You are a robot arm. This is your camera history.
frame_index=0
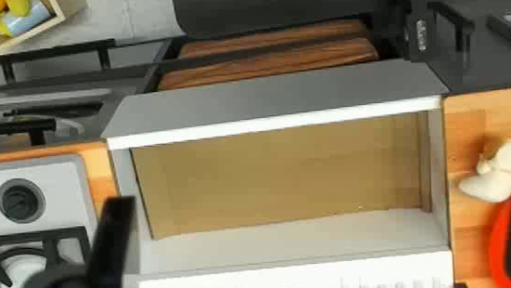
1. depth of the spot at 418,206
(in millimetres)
798
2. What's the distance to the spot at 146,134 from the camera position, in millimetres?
686
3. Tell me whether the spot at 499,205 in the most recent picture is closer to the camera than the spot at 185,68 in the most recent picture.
Yes.
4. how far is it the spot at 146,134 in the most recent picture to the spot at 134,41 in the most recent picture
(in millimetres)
574
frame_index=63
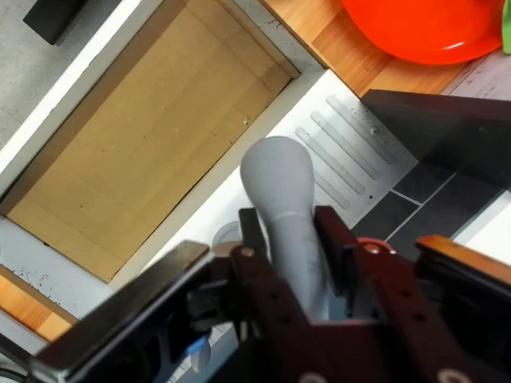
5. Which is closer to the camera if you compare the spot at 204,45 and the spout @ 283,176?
spout @ 283,176
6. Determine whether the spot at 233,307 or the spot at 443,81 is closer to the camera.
spot at 233,307
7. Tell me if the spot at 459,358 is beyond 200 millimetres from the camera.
No.
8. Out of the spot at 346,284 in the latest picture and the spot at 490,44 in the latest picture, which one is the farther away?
spot at 490,44 in the latest picture
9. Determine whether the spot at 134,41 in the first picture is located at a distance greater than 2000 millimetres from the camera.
No.
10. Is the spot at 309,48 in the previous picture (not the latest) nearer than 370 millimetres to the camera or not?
No.
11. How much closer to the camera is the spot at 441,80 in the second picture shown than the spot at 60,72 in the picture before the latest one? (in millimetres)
759
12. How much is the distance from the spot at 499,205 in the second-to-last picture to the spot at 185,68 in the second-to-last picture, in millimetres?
434
